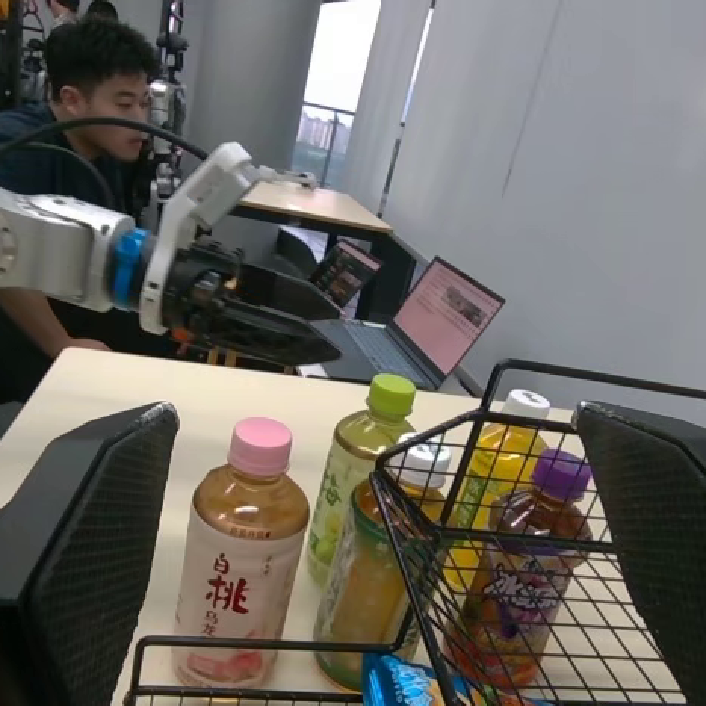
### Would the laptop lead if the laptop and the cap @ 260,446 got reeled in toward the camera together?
No.

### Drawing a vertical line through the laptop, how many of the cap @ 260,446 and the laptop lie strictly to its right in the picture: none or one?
None.

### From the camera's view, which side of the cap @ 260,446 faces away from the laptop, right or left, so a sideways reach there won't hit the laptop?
Left.

